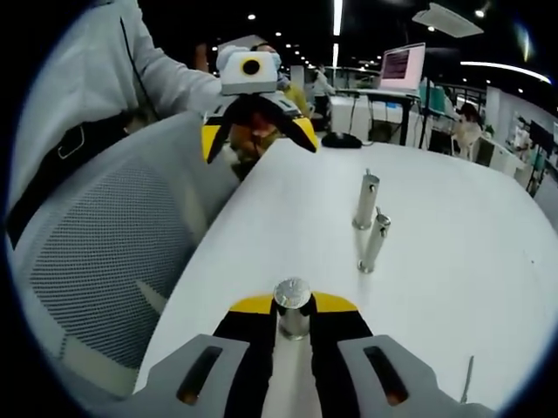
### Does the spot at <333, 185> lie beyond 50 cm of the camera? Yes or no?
No.

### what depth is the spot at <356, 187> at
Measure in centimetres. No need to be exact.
29 cm.

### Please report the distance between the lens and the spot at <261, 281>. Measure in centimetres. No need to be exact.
16 cm.

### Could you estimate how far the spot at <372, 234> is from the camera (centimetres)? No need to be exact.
14 cm.

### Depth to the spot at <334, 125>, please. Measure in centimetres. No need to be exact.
178 cm.

